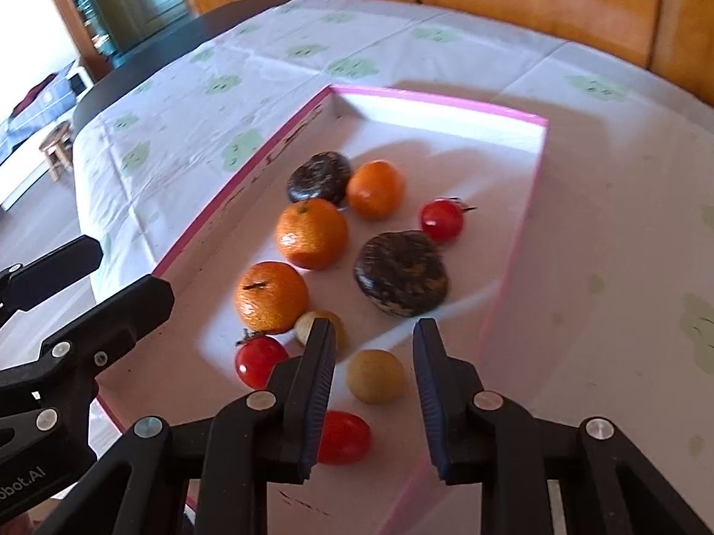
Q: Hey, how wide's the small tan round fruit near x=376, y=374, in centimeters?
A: 2.6cm.
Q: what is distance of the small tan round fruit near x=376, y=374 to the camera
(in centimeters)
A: 15.4cm.
